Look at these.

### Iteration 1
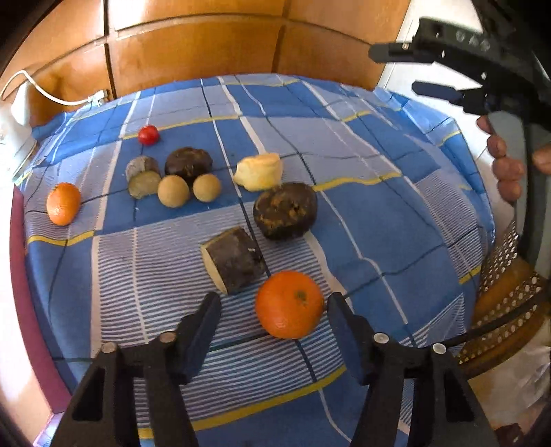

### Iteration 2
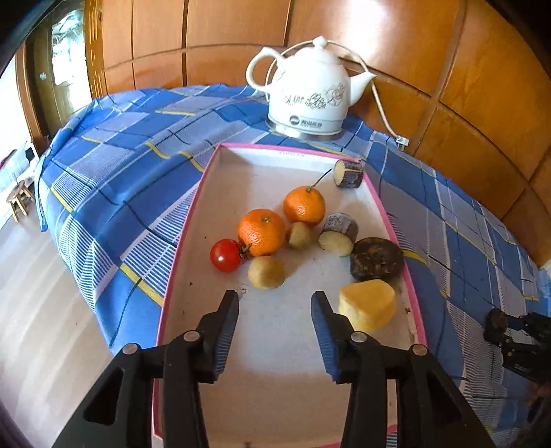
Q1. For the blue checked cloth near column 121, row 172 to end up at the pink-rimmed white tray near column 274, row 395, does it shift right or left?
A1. Right.

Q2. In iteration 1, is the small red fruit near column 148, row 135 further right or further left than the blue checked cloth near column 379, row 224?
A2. Left.

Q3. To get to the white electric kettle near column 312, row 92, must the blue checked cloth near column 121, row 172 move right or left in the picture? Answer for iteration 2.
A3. Right.

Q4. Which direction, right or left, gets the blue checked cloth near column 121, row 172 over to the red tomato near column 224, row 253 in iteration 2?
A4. Right.

